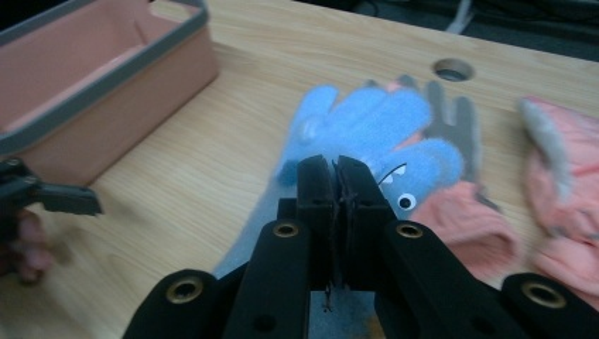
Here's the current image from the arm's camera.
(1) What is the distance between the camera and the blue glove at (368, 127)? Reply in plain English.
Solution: Approximately 11.6 centimetres.
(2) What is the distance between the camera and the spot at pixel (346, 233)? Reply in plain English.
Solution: Approximately 7.9 centimetres.
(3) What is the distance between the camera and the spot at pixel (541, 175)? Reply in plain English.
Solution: Approximately 24.7 centimetres.
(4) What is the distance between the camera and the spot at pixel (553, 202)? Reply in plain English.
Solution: Approximately 23.5 centimetres.
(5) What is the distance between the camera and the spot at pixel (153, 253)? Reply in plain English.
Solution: Approximately 26.4 centimetres.
